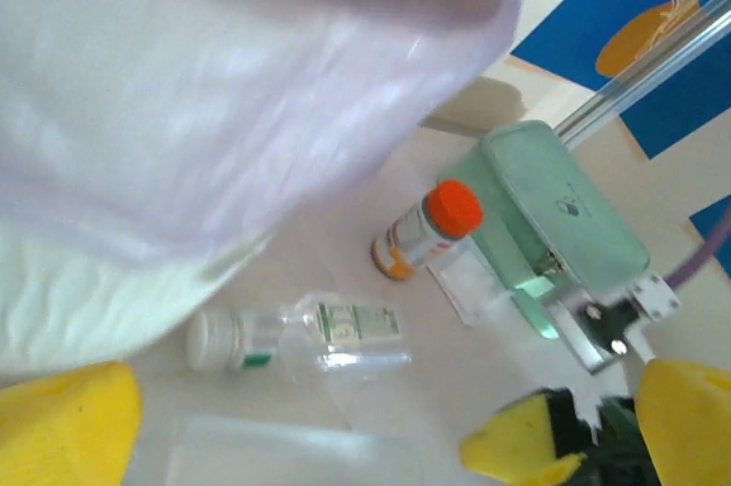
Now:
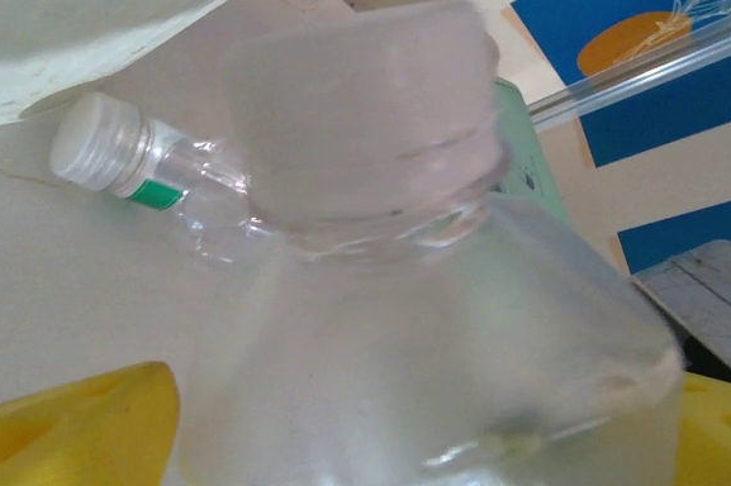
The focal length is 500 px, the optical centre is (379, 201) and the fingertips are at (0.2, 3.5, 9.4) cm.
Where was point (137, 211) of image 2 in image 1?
[249, 373]
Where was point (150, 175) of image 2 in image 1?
[248, 348]
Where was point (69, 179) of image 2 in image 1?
[202, 369]
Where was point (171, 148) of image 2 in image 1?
[256, 326]
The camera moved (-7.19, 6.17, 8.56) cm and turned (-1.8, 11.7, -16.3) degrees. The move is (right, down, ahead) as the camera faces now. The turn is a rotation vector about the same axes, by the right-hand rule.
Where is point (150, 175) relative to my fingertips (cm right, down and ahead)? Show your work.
Same point in image 1: (248, 348)
Lens distortion: small
Without the rotation = (248, 348) rotated by (1.8, -11.7, 16.3) degrees = (96, 282)
Disparity in y = 282 − 175 = 107 px
Pixels from centre = 282 − 201 = 81 px
Depth = (focal length × move down − pixels from centre × move ahead) / disparity = (500 × 6.17 − 81 × 8.56) / 107 = (3085 − 693.36) / 107 = 2391.64 / 107 = 22.4 cm
Right of the camera = (x − centre x) × depth / focal length = (150 − 379) × 22.4 / 500 = -10.3 cm
Down from the camera = (y − centre y) × depth / focal length = (175 − 201) × 22.4 / 500 = -1.2 cm
Offset = (right, down, depth) − fingertips = (-10.3, -1.2, 22.4) − (0.2, 3.5, 9.4) = (-10.5, -4.7, 13.0) cm
Is that point where the fingertips would close? no
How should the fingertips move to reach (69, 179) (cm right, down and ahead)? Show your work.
Same point in image 1: (202, 369)
Lens distortion: small
Without the rotation = (202, 369) rotated by (1.8, -11.7, 16.3) degrees = (36, 292)
Disparity in y = 292 − 179 = 113 px
Pixels from centre = 292 − 201 = 91 px
Depth = (focal length × move down − pixels from centre × move ahead) / disparity = (500 × 6.17 − 91 × 8.56) / 113 = (3085 − 778.96) / 113 = 2306.04 / 113 = 20.4 cm
Right of the camera ≈ -12.8 cm
Down from the camera ≈ -0.9 cm
Offset = (right, down, depth) − fingertips = (-12.8, -0.9, 20.4) − (0.2, 3.5, 9.4) = (-13.0, -4.4, 11.0) cm
Is that point where the fingertips would close? no
